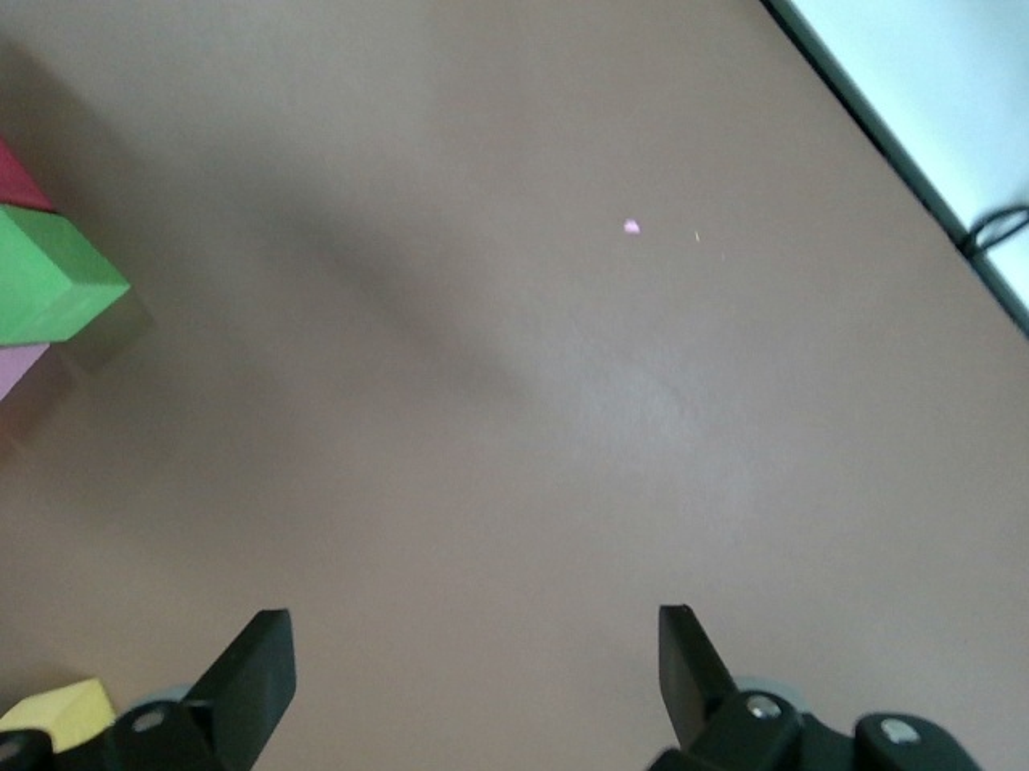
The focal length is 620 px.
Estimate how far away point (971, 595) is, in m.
0.476
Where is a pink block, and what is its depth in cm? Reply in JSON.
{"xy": [16, 360], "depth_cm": 40.9}
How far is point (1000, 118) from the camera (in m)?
0.416
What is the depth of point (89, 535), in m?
0.443
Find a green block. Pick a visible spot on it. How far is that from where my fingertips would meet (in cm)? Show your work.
Where the fingertips would meet: at (477, 614), depth: about 16.4 cm
Green block: at (58, 281), depth: about 35.9 cm
Forward = object depth - fingertip depth = 35.9 - 16.4 = 19.5 cm
Right of the fingertips: about -25.7 cm
Down from the fingertips: about -12.2 cm
Total distance = sqrt(forward^2 + right^2 + down^2) = sqrt(19.5^2 + (-25.7)^2 + (-12.2)^2) = 34.5 cm
